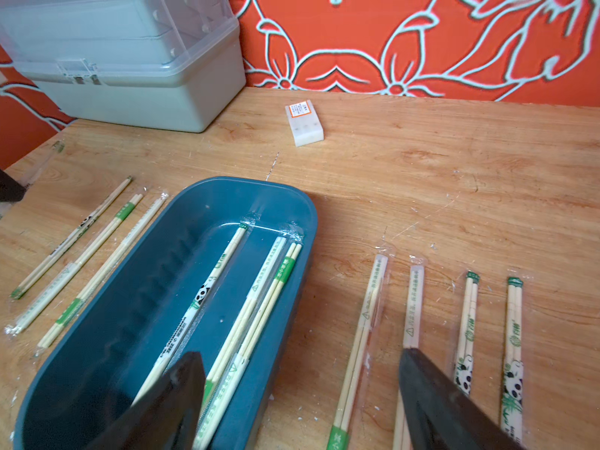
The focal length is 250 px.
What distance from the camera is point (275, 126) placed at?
0.45 metres

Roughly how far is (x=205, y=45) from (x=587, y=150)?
57.1 cm

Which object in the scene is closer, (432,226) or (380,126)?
(432,226)

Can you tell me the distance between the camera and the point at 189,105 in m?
0.43

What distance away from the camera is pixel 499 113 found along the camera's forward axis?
38.5cm

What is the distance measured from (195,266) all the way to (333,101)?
0.37 m

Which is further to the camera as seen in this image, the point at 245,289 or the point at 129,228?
the point at 129,228

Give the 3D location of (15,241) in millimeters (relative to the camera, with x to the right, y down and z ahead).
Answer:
(-417, 23, 371)

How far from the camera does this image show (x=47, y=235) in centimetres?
37.1

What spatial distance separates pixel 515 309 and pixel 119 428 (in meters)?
0.28

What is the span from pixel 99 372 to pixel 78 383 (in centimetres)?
1.5

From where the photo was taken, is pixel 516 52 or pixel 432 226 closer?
pixel 432 226

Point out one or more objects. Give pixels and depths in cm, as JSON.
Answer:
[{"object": "disposable chopsticks", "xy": [264, 280], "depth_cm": 26.7}, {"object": "storage box", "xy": [144, 287], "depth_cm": 25.1}]

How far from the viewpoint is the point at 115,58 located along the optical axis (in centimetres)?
39.7

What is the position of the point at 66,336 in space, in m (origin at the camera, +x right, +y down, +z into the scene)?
(-0.181, 0.081, 0.198)

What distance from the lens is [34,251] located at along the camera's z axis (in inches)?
13.96

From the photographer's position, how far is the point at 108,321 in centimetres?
22.3

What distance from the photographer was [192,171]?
1.348ft
